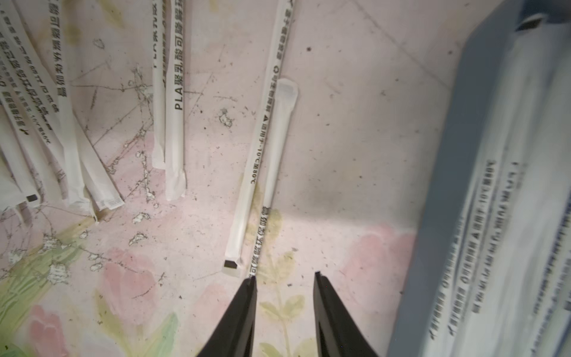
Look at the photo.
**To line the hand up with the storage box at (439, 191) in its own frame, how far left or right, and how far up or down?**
right by 0.099 metres and up by 0.023 metres

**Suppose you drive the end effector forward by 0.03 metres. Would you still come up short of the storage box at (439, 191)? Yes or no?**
yes

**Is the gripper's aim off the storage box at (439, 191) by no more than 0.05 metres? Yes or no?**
no

